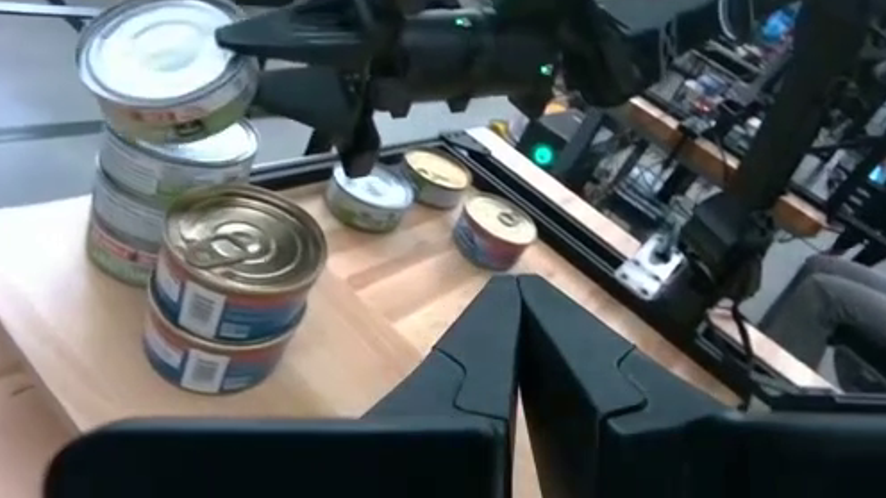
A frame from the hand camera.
The span of the salmon tin at <243, 241> from edge to edge is 7 centimeters.
The distance from the camera to the silver tin at <172, 84> comes out to 29 centimeters.
